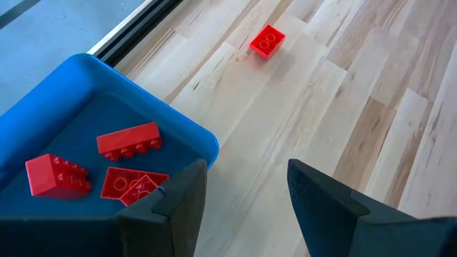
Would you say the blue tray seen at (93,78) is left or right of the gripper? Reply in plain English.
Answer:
In this image, the blue tray seen at (93,78) sits on the gripper's left.
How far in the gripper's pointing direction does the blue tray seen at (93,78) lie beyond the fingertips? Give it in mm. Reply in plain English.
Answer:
The remaining forward travel before the fingers are even with the blue tray seen at (93,78) is 179 millimeters.
